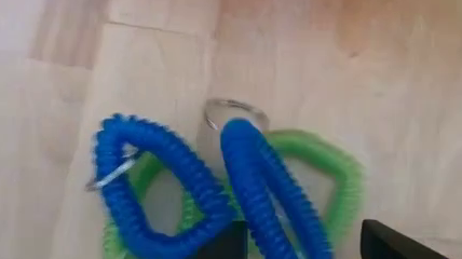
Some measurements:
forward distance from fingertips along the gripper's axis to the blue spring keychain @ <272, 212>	0.7 centimetres
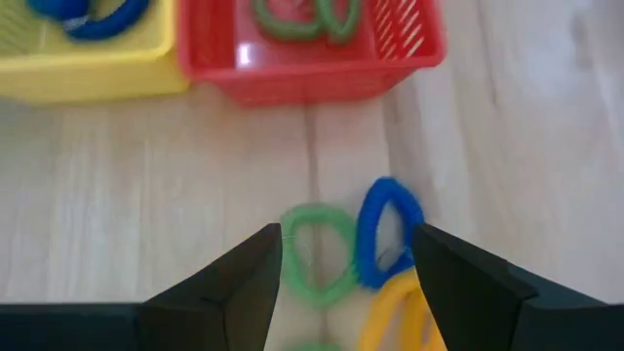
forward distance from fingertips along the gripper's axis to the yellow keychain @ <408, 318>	3.1 centimetres
